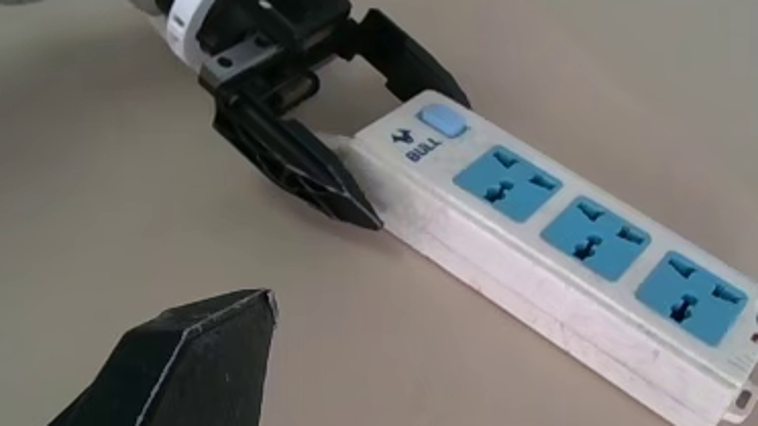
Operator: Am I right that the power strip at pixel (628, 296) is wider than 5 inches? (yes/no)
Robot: no
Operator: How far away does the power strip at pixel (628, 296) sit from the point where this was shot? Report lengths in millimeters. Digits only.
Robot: 291
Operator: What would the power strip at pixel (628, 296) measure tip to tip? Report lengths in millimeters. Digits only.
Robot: 172
